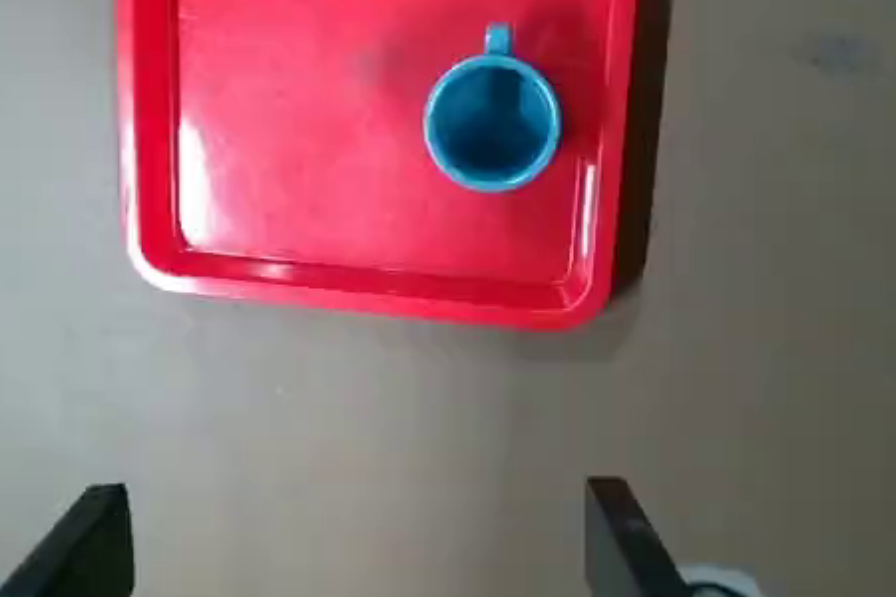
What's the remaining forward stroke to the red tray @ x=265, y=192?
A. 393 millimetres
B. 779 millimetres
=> A
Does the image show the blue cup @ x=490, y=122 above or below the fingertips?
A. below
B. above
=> B
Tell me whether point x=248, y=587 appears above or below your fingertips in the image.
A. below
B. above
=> A
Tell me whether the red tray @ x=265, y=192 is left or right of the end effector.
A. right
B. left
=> B
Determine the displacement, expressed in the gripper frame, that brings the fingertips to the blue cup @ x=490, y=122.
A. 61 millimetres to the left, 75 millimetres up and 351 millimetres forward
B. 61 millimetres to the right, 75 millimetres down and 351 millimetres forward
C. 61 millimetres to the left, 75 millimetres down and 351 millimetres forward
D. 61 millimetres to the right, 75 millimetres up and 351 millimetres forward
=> D
